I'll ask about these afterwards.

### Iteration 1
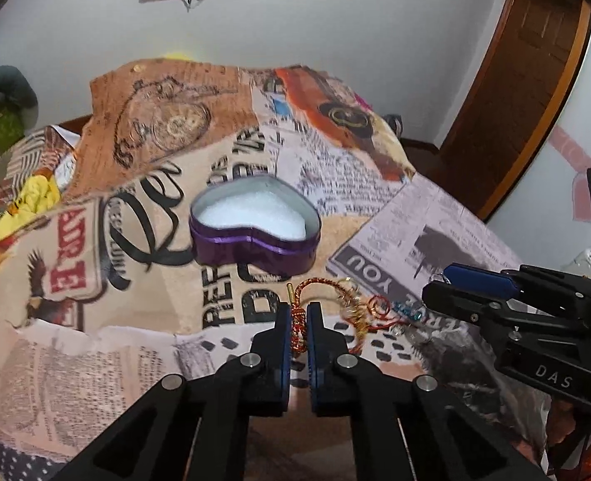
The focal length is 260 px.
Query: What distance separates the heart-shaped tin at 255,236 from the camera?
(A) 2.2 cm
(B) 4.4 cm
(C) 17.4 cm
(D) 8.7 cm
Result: C
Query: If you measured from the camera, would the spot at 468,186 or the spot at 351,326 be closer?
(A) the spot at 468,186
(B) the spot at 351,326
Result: B

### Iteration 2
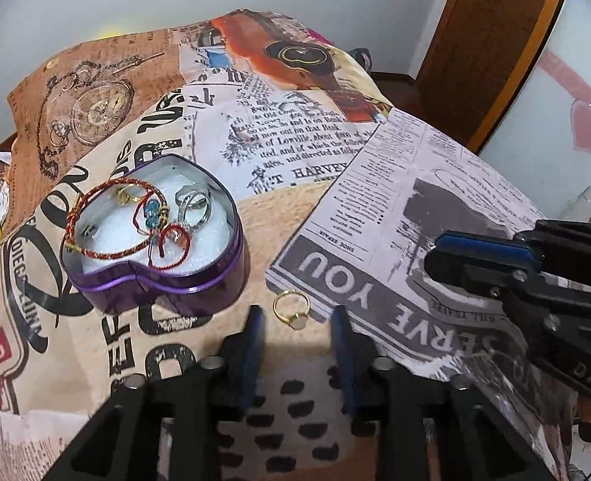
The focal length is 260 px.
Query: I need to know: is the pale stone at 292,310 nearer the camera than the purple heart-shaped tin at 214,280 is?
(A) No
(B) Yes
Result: A
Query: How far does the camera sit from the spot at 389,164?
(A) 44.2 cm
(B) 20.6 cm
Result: B
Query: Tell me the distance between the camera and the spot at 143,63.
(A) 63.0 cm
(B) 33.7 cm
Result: B

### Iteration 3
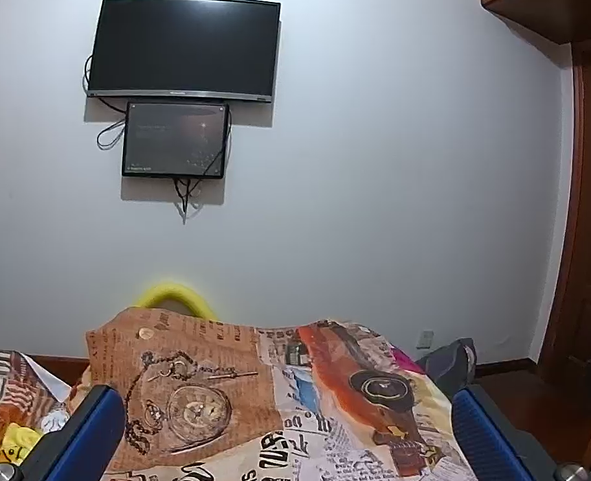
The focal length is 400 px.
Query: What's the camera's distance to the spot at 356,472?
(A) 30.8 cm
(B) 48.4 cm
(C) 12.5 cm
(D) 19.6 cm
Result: B
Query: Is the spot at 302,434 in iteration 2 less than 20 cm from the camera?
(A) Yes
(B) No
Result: A
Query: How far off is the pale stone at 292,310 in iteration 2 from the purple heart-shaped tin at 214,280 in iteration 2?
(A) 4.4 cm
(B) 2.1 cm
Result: A
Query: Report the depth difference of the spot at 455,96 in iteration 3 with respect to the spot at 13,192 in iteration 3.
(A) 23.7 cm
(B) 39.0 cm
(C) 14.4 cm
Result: B
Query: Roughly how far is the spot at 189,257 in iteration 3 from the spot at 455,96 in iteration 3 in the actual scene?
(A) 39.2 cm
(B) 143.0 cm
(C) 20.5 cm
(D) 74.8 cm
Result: B
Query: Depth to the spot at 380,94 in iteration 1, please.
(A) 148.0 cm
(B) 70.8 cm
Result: A
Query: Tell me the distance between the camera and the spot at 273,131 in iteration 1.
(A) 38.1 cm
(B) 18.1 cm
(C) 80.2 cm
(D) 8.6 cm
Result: A
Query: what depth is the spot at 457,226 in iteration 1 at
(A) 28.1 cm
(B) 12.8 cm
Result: A
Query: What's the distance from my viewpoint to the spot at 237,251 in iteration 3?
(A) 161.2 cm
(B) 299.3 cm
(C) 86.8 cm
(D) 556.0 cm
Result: A
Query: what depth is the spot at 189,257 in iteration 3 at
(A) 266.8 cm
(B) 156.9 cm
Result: B
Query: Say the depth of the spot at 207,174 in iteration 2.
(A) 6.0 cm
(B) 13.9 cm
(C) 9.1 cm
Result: B
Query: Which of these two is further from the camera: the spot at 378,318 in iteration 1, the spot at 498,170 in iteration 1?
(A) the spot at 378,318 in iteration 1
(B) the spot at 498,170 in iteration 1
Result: B
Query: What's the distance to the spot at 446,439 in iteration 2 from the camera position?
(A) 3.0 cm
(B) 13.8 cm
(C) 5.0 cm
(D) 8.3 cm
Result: C
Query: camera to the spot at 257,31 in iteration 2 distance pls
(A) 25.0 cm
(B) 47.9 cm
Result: B
